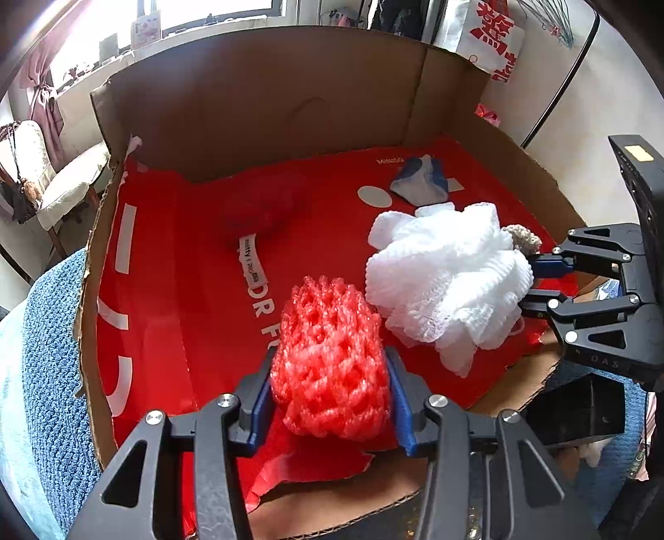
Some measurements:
viewer distance to the surface at (x=511, y=376) - 0.126 m
the surface at (x=506, y=249) distance to camera - 0.109 m
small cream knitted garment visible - 0
depth reading for the cardboard box at (x=269, y=104) - 0.169 m
